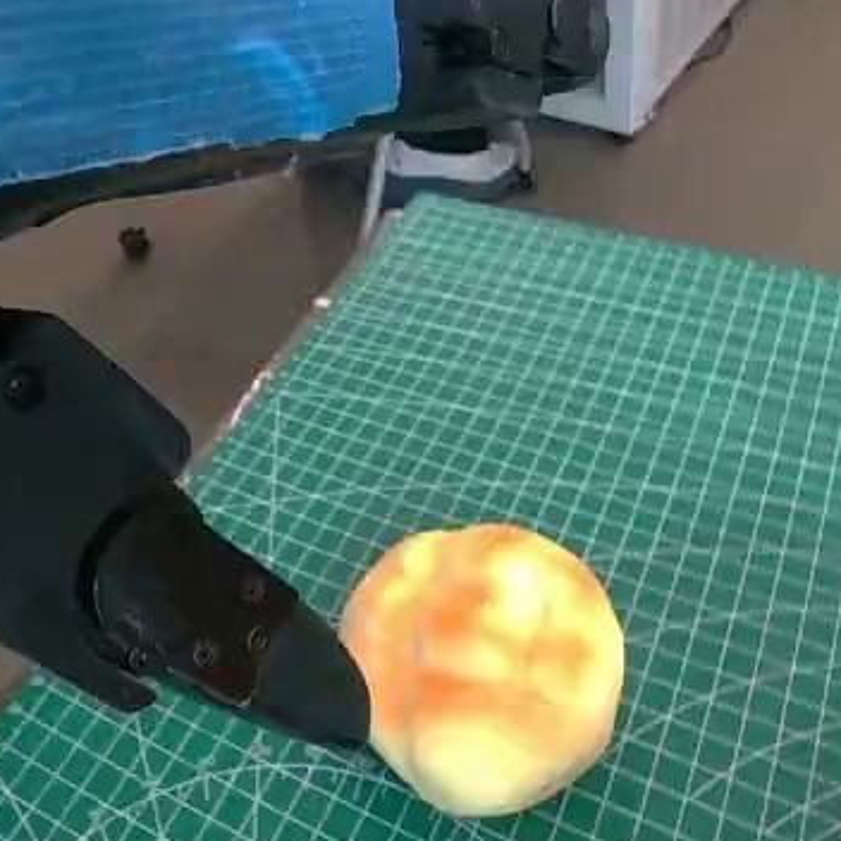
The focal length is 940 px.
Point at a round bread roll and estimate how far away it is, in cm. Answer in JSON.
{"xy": [483, 663], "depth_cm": 23.8}
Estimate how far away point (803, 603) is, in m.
0.29
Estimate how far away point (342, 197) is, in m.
1.71
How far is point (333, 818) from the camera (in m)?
0.26
